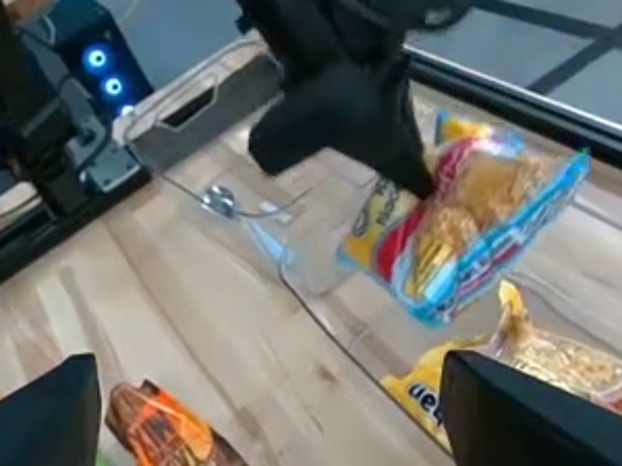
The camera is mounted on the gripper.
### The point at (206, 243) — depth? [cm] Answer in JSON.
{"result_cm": 65.2}

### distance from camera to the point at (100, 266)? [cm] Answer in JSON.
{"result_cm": 68.2}

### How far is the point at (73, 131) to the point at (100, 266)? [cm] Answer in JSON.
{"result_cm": 14.6}

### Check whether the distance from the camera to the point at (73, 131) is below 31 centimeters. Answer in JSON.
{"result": false}

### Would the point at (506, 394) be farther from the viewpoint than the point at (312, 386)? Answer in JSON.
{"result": false}

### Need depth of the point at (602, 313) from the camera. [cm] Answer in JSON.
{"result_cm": 46.9}

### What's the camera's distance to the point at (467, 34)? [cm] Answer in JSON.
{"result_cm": 241.8}

